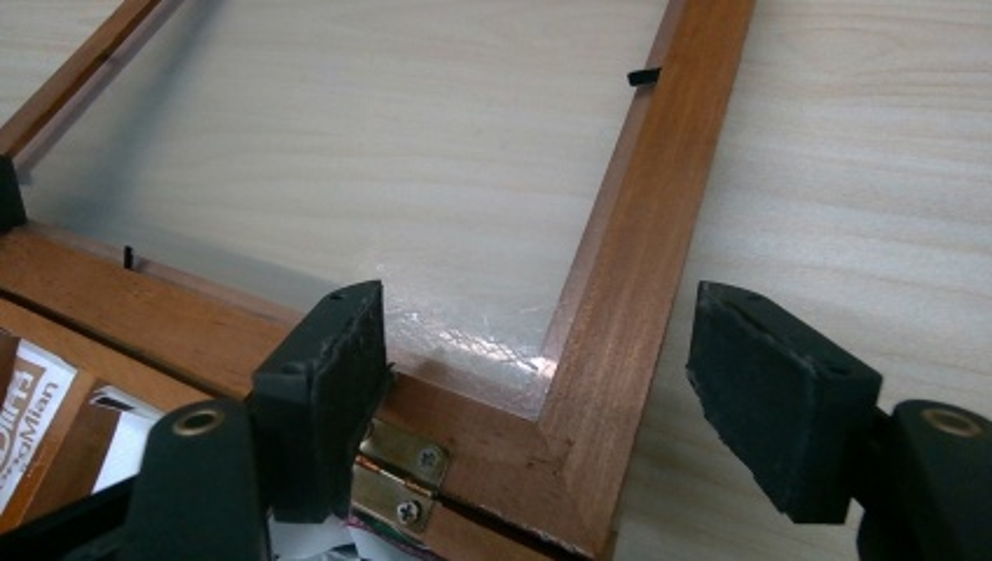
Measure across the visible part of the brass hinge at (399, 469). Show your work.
Actual span ≈ 1.6 cm
Endpoints: (379, 520), (413, 436)
Span in the image = √((413 - 379)² + (520 - 436)²) = 91 px
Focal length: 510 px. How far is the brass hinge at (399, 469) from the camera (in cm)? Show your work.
Depth = focal length × actual span / span in the image = 510 × 1.6 / 91 = 9.0 cm
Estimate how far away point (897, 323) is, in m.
0.12
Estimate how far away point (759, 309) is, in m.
0.08
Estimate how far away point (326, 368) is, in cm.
6.8
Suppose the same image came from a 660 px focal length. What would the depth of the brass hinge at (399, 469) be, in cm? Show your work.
Depth = focal length × actual span / span in the image = 660 × 1.6 / 91 = 11.6 cm
